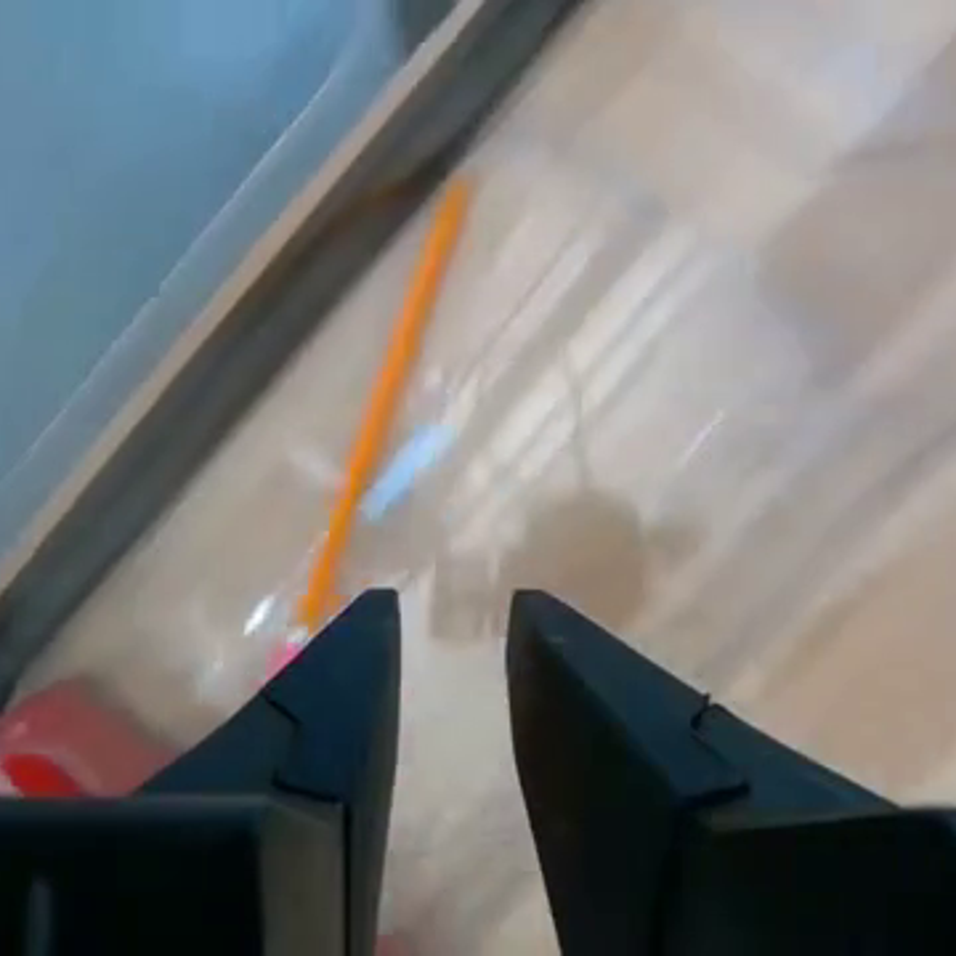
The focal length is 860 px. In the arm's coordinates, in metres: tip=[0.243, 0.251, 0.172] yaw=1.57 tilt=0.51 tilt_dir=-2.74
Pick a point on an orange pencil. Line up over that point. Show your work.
Orange pencil: pixel (375, 415)
Spot straight below the gripper: (529, 606)
Error right in the image ≈ -0.050 m
Error up in the image ≈ 0.065 m
Image right, in the arm's axes = (cos(yaw), sin(yaw)) = (cos(1.57), sin(1.57)) = (0.001, 1.000)
Image up, in the arm's axes = (-sin(yaw), cos(yaw)) = (-1.000, 0.001)
Move = error right × image right + error up × image up = -0.050 × (0.001, 1.000) + 0.065 × (-1.000, 0.001) = (-0.065, -0.050) m
Target = tip + move = (0.243, 0.251) + (-0.065, -0.050) = (0.178, 0.201) m
Distance to move = √((-0.065)² + (-0.050)²) = 0.082 m
Lined up before moving (within 0.02 m)? 0.082 ≥ 0.02, so no
